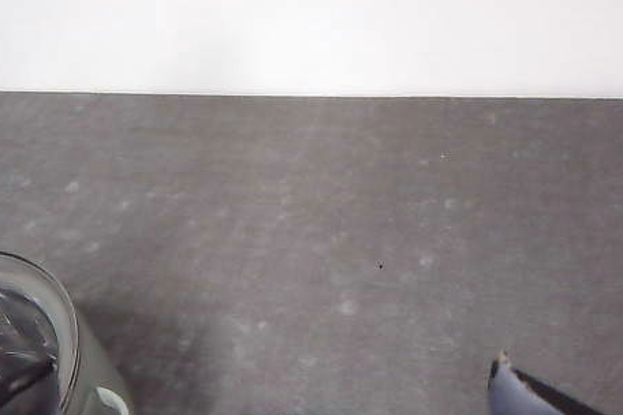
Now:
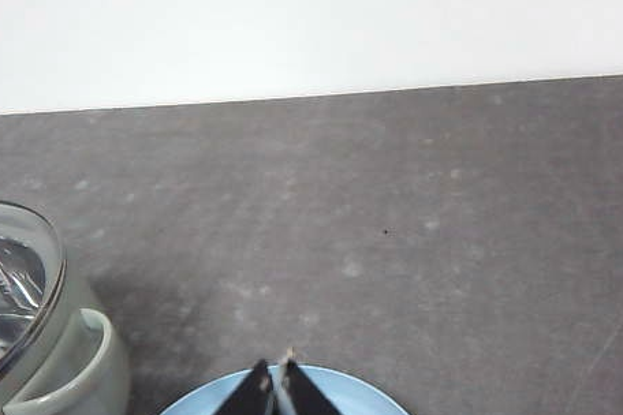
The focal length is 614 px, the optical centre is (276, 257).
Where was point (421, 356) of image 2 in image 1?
[414, 410]
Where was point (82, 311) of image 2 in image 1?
[99, 391]
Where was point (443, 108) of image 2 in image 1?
[438, 123]
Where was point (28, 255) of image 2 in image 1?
[37, 314]
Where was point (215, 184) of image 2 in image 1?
[210, 197]
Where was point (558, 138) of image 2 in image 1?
[550, 170]
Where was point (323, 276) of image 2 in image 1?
[319, 313]
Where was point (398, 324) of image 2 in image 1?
[392, 372]
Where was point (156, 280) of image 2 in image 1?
[154, 306]
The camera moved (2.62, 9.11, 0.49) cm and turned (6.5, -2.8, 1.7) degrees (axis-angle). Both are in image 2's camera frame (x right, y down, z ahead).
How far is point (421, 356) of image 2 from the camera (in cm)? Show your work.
Same point in image 1: (414, 410)
Lens distortion: small
Without the rotation = (414, 410) rotated by (-6.5, 2.8, -1.7) degrees = (457, 484)
Disparity in y = 484 − 356 = 128 px
Pixels from centre = 484 − 257 = 227 px
Depth = (focal length × move down − pixels from centre × move ahead) / disparity = (614 × 9.11 − 227 × 0.49) / 128 = (5593.54 − 111.23) / 128 = 5482.31 / 128 = 42.8 cm
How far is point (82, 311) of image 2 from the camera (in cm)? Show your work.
Same point in image 1: (99, 391)
Lens distortion: small
Without the rotation = (99, 391) rotated by (-6.5, 2.8, -1.7) degrees = (131, 469)
Disparity in y = 469 − 311 = 158 px
Pixels from centre = 469 − 257 = 212 px
Depth = (focal length × move down − pixels from centre × move ahead) / disparity = (614 × 9.11 − 212 × 0.49) / 158 = (5593.54 − 103.88) / 158 = 5489.66 / 158 = 34.7 cm
